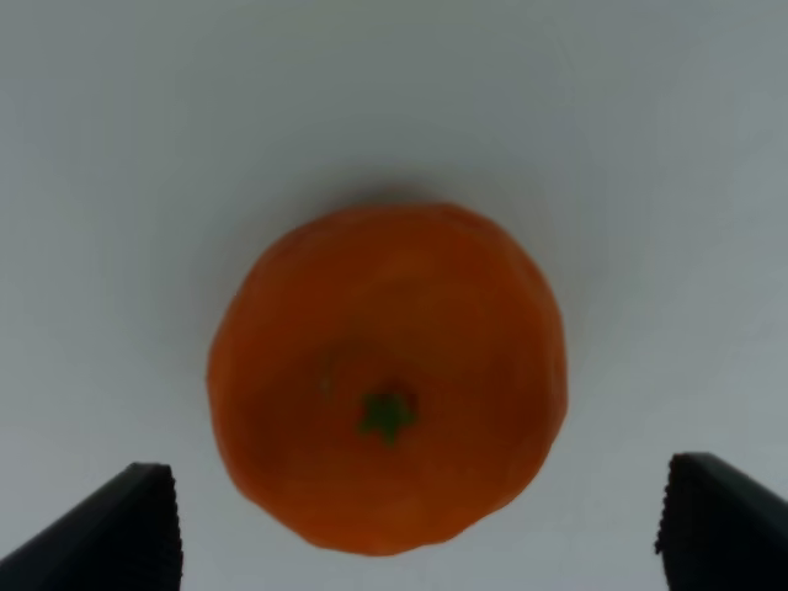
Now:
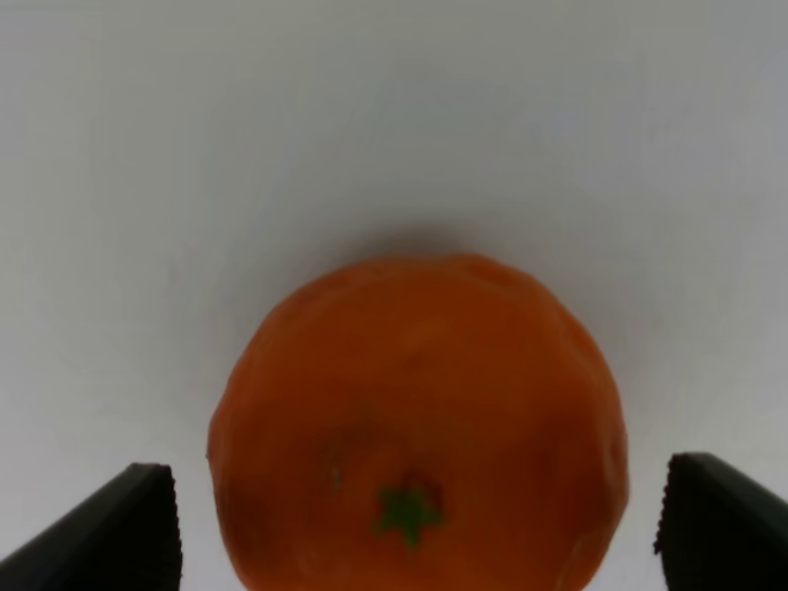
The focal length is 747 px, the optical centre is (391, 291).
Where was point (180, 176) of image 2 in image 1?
[195, 125]
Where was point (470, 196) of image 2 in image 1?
[456, 153]
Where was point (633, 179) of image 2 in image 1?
[596, 143]
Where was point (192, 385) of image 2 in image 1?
[199, 318]
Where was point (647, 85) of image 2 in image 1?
[610, 61]
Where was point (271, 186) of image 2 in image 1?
[278, 138]
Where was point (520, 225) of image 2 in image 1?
[498, 181]
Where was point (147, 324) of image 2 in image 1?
[159, 261]
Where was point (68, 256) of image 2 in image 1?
[87, 196]
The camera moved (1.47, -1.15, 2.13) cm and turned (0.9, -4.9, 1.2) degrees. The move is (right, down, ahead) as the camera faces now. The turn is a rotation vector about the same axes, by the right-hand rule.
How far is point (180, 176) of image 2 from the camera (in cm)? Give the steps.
Same point in image 1: (195, 125)
Lens distortion: small
With the camera's turn undone = (195, 125) rotated by (-0.9, 4.9, -1.2) degrees = (259, 144)
Shift in x = 259 - 180 = 79 px
Pixels from centre = 259 - 391 = -132 px
Depth = (focal length × move right - pixels from centre × move ahead) / shift = (747 × 1.47 - (-132) × 2.13) / 79 = (1098.09 - (-281.16)) / 79 = 1379.25 / 79 = 17.5 cm
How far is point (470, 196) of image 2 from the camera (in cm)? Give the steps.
Same point in image 1: (456, 153)
Lens distortion: small
With the camera's turn undone = (456, 153) rotated by (-0.9, 4.9, -1.2) degrees = (518, 162)
Shift in x = 518 - 470 = 48 px
Pixels from centre = 518 - 391 = 127 px
Depth = (focal length × move right - pixels from centre × move ahead) / shift = (747 × 1.47 - 127 × 2.13) / 48 = (1098.09 - 270.51) / 48 = 827.58 / 48 = 17.2 cm
